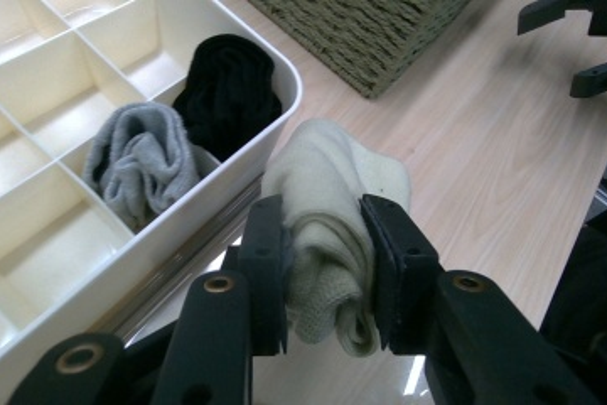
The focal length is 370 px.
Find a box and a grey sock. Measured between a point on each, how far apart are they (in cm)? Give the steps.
Box: at (46, 63), depth ≈ 20.6 cm
Grey sock: at (140, 167), depth ≈ 16.2 cm
Difference in the image plane ≈ 9.6 cm
Depth difference = 20.6 − 16.2 = 4.4 cm
Distance = √(difference in the image plane² + depth difference²) = √(9.6² + 4.4²) = 10.6 cm
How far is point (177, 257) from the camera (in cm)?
21.6
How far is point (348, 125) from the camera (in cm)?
28.6
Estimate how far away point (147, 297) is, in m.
0.204
